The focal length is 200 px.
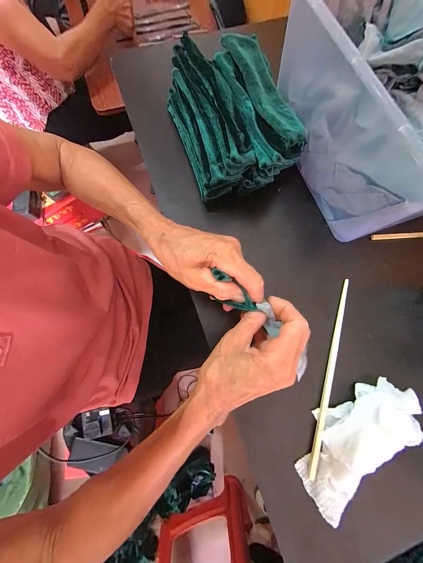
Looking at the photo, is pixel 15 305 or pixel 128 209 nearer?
pixel 15 305

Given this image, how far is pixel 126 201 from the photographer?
0.756ft

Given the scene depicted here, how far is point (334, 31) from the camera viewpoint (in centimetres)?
17.7

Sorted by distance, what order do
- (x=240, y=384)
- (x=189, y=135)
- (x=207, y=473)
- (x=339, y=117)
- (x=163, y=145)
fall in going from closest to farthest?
(x=240, y=384) < (x=339, y=117) < (x=189, y=135) < (x=163, y=145) < (x=207, y=473)

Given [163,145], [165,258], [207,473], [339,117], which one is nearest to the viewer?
[165,258]

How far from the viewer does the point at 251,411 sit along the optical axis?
251 millimetres

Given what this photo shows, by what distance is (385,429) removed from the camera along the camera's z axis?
21.2 centimetres

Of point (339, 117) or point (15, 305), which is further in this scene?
point (339, 117)

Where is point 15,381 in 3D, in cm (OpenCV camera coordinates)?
(-18.7, 9.6, 19.0)

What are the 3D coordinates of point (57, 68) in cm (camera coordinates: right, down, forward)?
(-41.1, -57.1, 53.1)

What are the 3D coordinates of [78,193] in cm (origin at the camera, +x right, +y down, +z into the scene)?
(-17.9, -11.8, 26.7)

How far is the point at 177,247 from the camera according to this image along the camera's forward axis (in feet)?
0.62

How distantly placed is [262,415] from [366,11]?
0.52m

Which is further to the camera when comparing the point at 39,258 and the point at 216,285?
the point at 39,258

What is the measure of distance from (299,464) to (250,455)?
0.178 ft

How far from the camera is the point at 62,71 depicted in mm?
536

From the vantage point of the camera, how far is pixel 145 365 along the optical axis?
0.49 m

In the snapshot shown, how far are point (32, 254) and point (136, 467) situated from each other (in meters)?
0.24

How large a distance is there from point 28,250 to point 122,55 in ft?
1.41

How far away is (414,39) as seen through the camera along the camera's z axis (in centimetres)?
21.6

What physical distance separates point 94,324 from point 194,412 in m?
0.18

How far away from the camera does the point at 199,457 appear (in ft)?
2.79

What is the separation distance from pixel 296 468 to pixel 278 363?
0.15 metres
